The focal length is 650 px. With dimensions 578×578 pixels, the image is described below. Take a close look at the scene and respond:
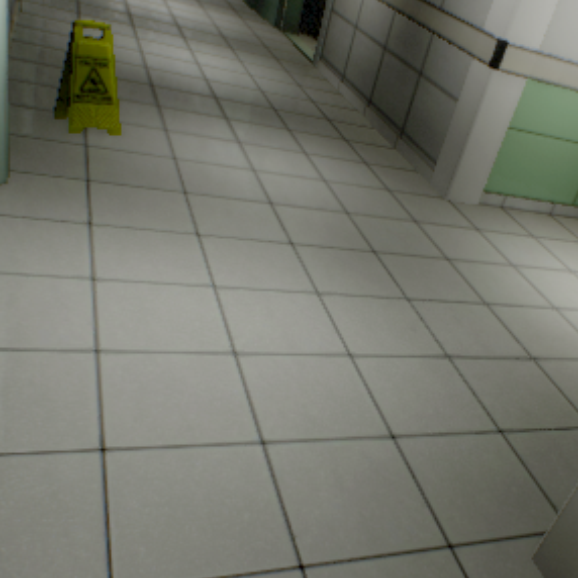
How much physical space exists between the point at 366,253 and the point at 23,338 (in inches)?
75.1

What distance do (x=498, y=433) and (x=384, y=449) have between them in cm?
54

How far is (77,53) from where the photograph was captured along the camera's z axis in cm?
406

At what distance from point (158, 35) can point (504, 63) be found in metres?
3.96

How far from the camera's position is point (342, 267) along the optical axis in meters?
3.47

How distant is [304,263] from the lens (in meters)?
3.41

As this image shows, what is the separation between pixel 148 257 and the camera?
311cm

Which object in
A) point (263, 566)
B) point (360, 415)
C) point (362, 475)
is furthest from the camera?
point (360, 415)

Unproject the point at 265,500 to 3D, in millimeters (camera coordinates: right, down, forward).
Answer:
(-62, 658, 1982)

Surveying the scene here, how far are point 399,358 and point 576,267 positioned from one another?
2.16 meters

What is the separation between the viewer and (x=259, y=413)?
2.33m

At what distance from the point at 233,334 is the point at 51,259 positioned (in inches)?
33.3

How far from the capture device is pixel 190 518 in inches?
73.8

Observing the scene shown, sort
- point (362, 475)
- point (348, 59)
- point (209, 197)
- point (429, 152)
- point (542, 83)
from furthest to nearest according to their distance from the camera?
point (348, 59) > point (429, 152) > point (542, 83) > point (209, 197) > point (362, 475)

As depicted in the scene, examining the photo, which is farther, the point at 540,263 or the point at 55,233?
the point at 540,263

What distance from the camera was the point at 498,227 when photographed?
4.61 m

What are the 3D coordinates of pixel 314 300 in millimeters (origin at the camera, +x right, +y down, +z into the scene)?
(138, 63, 3108)

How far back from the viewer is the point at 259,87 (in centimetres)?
627

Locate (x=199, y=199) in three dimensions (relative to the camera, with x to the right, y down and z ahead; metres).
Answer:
(-0.48, -0.49, 3.81)

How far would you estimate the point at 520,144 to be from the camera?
476 cm

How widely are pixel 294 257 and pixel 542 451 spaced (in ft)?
5.30

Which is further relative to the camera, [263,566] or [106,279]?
[106,279]
